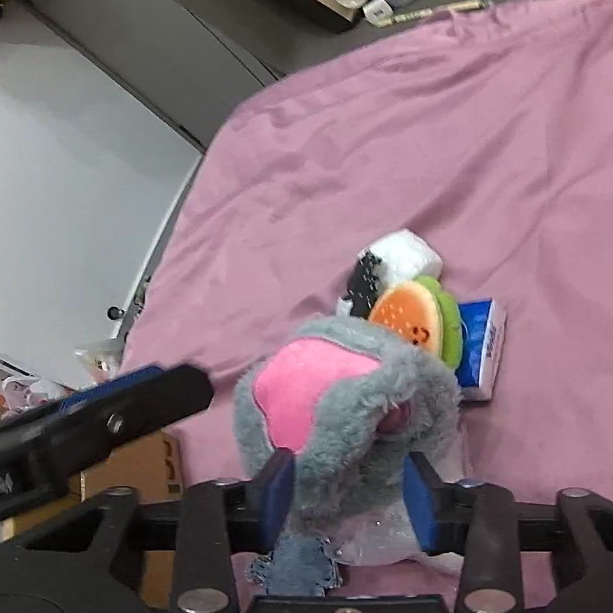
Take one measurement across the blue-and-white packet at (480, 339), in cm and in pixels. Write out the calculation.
Physical size ≈ 5.5 cm
Edge pixels: (476, 402), (483, 299)
Size in pixels = √((483 − 476)² + (402 − 299)²) = 103 px
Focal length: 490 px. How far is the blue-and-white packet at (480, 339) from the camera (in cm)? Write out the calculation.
Distance from the camera = focal length × physical size / size in pixels = 490 × 5.5 / 103 = 26.2 cm
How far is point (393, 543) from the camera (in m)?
0.213
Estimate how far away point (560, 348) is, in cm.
23.0
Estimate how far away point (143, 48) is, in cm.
115.4
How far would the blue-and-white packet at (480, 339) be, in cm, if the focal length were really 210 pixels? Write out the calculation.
Distance from the camera = focal length × physical size / size in pixels = 210 × 5.5 / 103 = 11.2 cm
